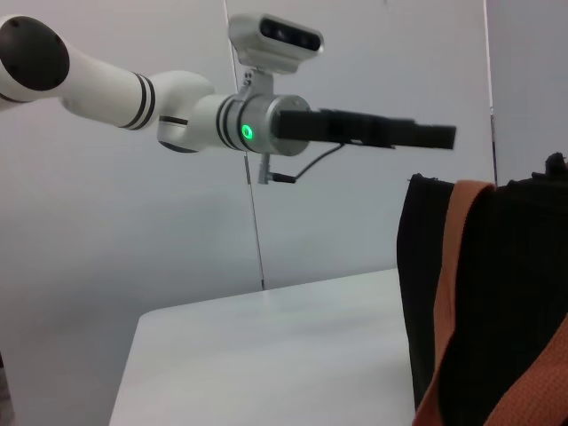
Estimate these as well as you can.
Tell me if the point at (402, 162) is farther away than the point at (308, 358). Return a boolean.

true

what is distance between the point at (182, 340) and the point at (379, 371)
Answer in centimeters.

26.4 centimetres

Find the depth of the point at (379, 371). Answer in centimeters.

53.0 centimetres

Distance from the point at (204, 28) to the point at (263, 302) in centimeters?

41.2 centimetres

camera to the point at (24, 343) longer than camera to the point at (182, 340)? Return a boolean.

true

At what distance from the camera does the point at (263, 302) appear in centimeters?

78.9 centimetres

